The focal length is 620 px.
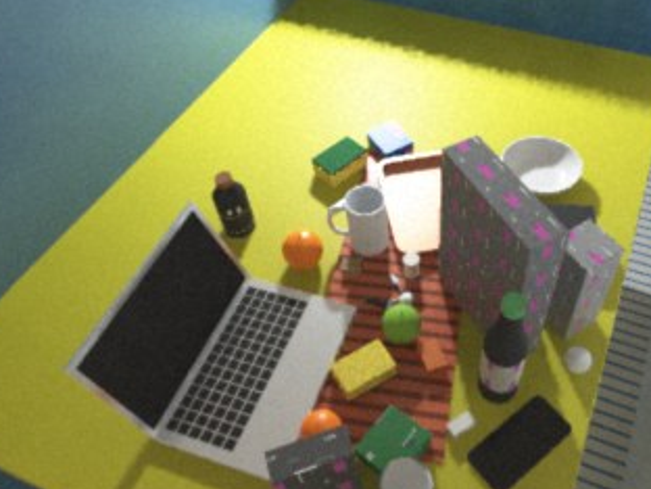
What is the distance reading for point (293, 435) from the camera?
0.906 metres

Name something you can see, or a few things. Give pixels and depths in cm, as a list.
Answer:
- phone (518,444): 85.5 cm
- box (393,439): 86.1 cm
- bowl (543,164): 119.6 cm
- bottle (503,352): 79.3 cm

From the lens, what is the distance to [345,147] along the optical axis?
1241mm

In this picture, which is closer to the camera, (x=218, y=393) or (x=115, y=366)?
(x=115, y=366)

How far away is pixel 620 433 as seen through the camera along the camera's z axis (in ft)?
5.575

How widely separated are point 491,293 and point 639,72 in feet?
2.723

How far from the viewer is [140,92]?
1.297 m

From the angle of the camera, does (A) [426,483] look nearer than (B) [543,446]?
Yes

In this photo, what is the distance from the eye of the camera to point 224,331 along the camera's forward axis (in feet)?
3.391

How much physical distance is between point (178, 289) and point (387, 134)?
54.4 centimetres

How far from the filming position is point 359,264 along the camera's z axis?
1.078 metres

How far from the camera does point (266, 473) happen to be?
2.880ft

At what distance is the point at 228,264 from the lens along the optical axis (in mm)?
1050

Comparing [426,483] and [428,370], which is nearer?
[426,483]

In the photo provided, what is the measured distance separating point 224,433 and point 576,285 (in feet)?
1.809

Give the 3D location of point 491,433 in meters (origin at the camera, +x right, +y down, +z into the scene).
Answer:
(0.240, 0.273, 0.870)

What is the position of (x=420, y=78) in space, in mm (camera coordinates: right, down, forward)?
(225, -389, 1422)

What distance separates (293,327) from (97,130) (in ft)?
1.821
